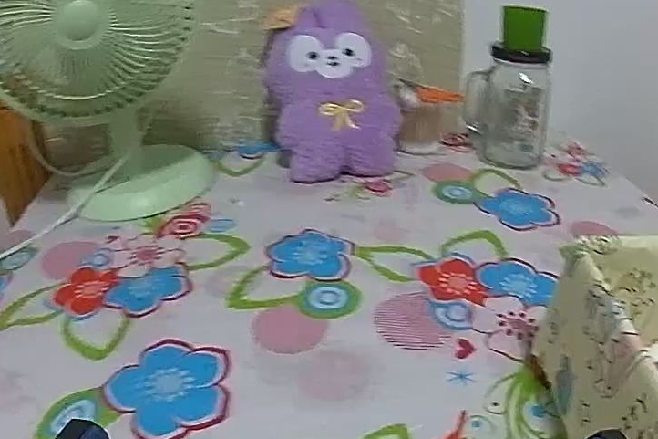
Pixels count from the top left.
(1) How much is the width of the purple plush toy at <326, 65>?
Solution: roughly 12.3cm
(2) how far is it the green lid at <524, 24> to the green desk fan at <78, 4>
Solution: roughly 45.0cm
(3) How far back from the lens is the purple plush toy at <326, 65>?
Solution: Estimated at 58.1cm.
